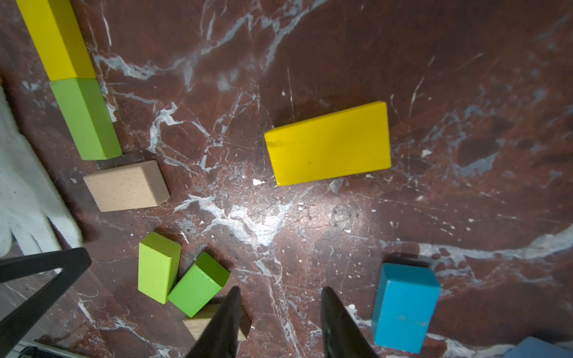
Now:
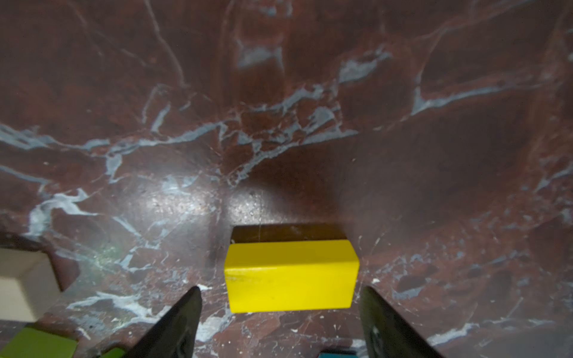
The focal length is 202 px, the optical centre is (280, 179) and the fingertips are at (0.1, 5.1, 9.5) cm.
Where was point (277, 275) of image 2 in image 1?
[309, 133]
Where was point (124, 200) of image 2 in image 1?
[196, 105]
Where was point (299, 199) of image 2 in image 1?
[320, 67]
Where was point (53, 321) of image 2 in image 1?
[167, 225]
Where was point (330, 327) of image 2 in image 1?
[386, 224]
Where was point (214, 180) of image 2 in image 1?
[250, 69]
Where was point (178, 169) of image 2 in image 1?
[226, 67]
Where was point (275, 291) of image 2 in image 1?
[310, 155]
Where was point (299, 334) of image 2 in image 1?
[353, 236]
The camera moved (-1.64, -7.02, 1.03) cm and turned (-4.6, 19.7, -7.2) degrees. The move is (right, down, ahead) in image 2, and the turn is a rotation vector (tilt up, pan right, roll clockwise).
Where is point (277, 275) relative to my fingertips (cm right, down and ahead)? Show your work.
In image 1: (309, 133)
Lens distortion: small
Corrected for the turn = (309, 133) rotated by (4.6, -19.7, 7.2) degrees = (246, 115)
Shift in y = 115 - 275 = -160 px
Pixels from centre = 115 - 179 = -64 px
Depth = (focal length * move down - pixels from centre * move ahead) / shift = (202 * (-7.02) - (-64) * 1.03) / (-160) = (-1418.04 - (-65.92)) / (-160) = -1352.12 / (-160) = 8.5 cm
Right of the camera: about -0.1 cm
Down from the camera: about 3.8 cm
From the fingertips = (right, down, depth) - fingertips = (-0.1, 3.8, 8.5) - (0.1, 5.1, 9.5) = (-0.2, -1.3, -1.0) cm
If I closed now, would that point be between the fingertips? maybe
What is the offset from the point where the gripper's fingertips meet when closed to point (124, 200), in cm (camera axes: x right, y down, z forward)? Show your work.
In image 1: (196, 105)
Lens distortion: small
Corrected for the turn = (196, 105) rotated by (4.6, -19.7, 7.2) degrees = (106, 47)
Shift in y = 47 - 200 = -153 px
Pixels from centre = 47 - 179 = -132 px
Depth = (focal length * move down - pixels from centre * move ahead) / shift = (202 * (-7.02) - (-132) * 1.03) / (-153) = (-1418.04 - (-135.96)) / (-153) = -1282.08 / (-153) = 8.4 cm
Right of the camera = (x - centre x) * depth / focal length = (124 - 280) * 8.4 / 202 = -6.5 cm
Down from the camera = (y - centre y) * depth / focal length = (200 - 179) * 8.4 / 202 = 0.9 cm
From the fingertips = (right, down, depth) - fingertips = (-6.5, 0.9, 8.4) - (0.1, 5.1, 9.5) = (-6.6, -4.2, -1.1) cm
If I closed now, would that point be between the fingertips? no
